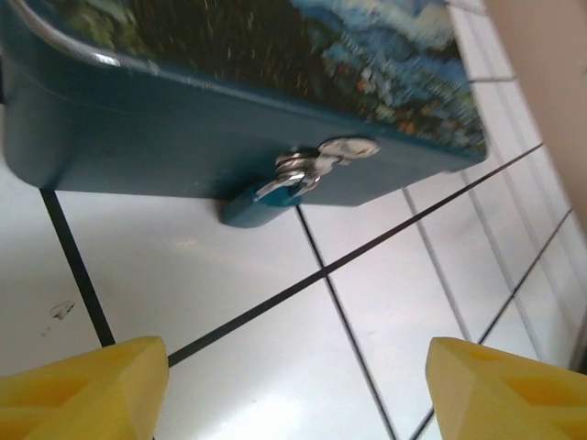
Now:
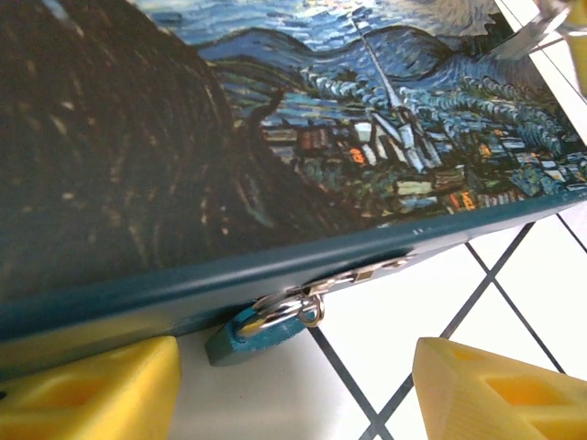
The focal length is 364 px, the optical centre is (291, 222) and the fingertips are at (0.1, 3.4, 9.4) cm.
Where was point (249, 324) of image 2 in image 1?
[267, 184]
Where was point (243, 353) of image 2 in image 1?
[256, 208]
